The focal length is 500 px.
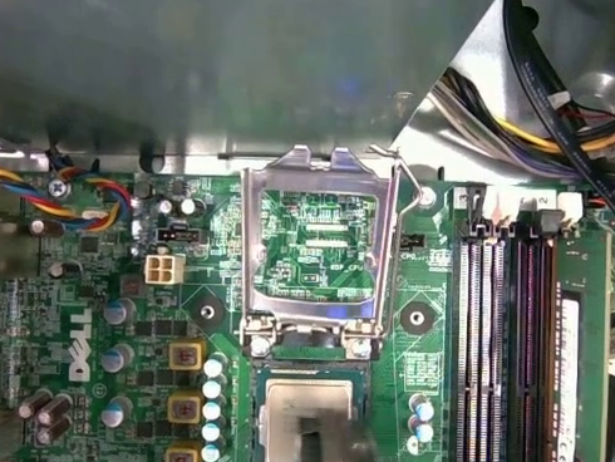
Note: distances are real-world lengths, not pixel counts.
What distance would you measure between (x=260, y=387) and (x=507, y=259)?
9.9cm

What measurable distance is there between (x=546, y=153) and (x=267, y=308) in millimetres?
112

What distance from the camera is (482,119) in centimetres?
16.6

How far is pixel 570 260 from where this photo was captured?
6.25 inches

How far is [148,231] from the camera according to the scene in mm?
180

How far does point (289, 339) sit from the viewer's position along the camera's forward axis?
176 mm

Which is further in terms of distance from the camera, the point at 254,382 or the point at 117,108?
the point at 254,382

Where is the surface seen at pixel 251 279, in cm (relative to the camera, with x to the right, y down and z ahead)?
(-1.9, 1.6, 16.8)

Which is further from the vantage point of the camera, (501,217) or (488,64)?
(488,64)

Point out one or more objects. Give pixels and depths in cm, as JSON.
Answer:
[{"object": "small flat silvery square cpu", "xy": [283, 411], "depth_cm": 17.0}]

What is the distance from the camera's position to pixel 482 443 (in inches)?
6.84

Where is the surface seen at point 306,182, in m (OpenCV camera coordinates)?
(0.000, -0.015, 0.153)

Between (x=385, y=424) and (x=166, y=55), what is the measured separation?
0.143m

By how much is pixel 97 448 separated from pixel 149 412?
23mm

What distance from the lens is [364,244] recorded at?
18.0cm

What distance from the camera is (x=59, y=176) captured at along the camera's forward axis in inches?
6.39

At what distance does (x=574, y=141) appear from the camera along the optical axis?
16.6cm

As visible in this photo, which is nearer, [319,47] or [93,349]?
[319,47]
